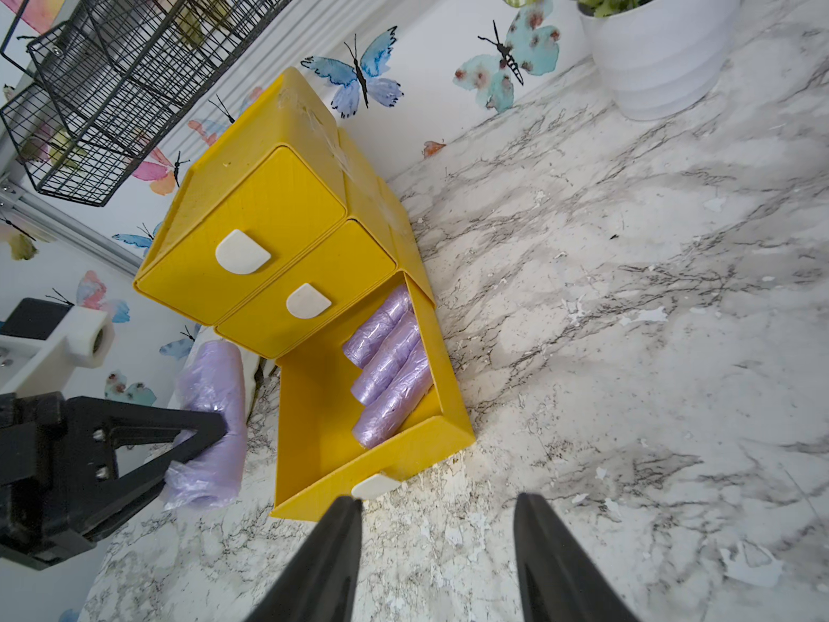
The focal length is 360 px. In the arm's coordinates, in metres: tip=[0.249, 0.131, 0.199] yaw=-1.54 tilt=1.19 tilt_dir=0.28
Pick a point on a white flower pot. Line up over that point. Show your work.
White flower pot: at (660, 47)
Where the gripper would land: (592, 574)
Offset right in the picture: about 0.167 m
Offset up in the picture: about 0.342 m
Picture right, in the arm's axes = (cos(yaw), sin(yaw)) = (cos(-1.54), sin(-1.54)) = (0.031, -1.000)
Picture up, in the arm's axes = (-sin(yaw), cos(yaw)) = (1.000, 0.031)
Move = offset right * picture right + offset up * picture up = 0.167 * (0.031, -1.000) + 0.342 * (1.000, 0.031) = (0.347, -0.156) m
Target = tip + move = (0.249, 0.131) + (0.347, -0.156) = (0.596, -0.025) m
Distance to move = sqrt(0.347^2 + (-0.156)^2) = 0.380 m
Lined up before moving (within 0.02 m)? 0.380 >= 0.02, so no
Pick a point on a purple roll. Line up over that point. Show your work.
Purple roll: at (388, 411)
Where the gripper would land: (592, 574)
Offset right in the picture: about -0.143 m
Offset up in the picture: about 0.120 m
Picture right, in the arm's axes = (cos(yaw), sin(yaw)) = (cos(-1.54), sin(-1.54)) = (0.031, -1.000)
Picture up, in the arm's axes = (-sin(yaw), cos(yaw)) = (1.000, 0.031)
Move = offset right * picture right + offset up * picture up = -0.143 * (0.031, -1.000) + 0.120 * (1.000, 0.031) = (0.116, 0.147) m
Target = tip + move = (0.249, 0.131) + (0.116, 0.147) = (0.365, 0.278) m
Distance to move = sqrt(0.116^2 + 0.147^2) = 0.187 m
Lined up before moving (within 0.02 m)? 0.187 >= 0.02, so no
